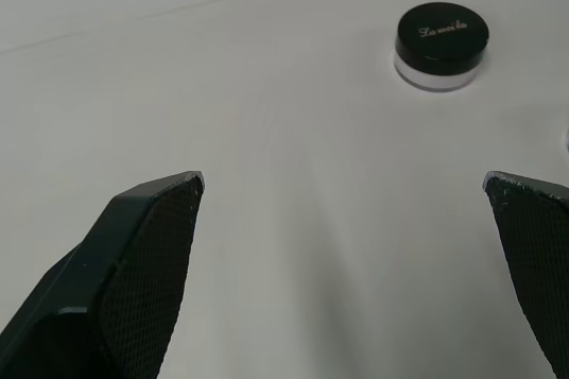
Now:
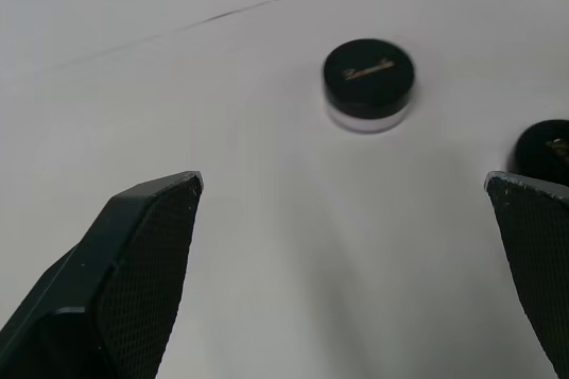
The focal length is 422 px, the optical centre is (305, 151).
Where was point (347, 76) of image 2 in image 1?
[422, 34]
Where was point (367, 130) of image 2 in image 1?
[438, 88]
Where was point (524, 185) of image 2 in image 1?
on the gripper
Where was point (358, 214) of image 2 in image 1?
[429, 161]
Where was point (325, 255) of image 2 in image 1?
[397, 194]
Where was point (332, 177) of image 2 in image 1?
[403, 127]
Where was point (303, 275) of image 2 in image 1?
[375, 210]
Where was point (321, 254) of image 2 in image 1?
[393, 193]
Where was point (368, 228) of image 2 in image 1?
[439, 173]
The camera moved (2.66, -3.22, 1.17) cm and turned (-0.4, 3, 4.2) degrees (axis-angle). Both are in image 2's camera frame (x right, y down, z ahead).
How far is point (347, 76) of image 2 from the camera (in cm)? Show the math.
Match in image 1: (422, 34)
Lens distortion: small
Without the rotation = (422, 34) rotated by (0.4, -3, -4.2) degrees = (390, 25)
Disparity in y = 25 - 76 = -51 px
Pixels from centre = 25 - 151 = -126 px
Depth = (focal length × move down - pixels from centre × move ahead) / disparity = (422 × (-3.22) - (-126) × 1.17) / (-51) = (-1358.84 - (-147.42)) / (-51) = -1211.42 / (-51) = 23.8 cm
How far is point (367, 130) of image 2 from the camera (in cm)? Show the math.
Match in image 1: (438, 88)
Lens distortion: small
Without the rotation = (438, 88) rotated by (0.4, -3, -4.2) degrees = (409, 77)
Disparity in y = 77 - 130 = -53 px
Pixels from centre = 77 - 151 = -74 px
Depth = (focal length × move down - pixels from centre × move ahead) / disparity = (422 × (-3.22) - (-74) × 1.17) / (-53) = (-1358.84 - (-86.58)) / (-53) = -1272.26 / (-53) = 24.0 cm
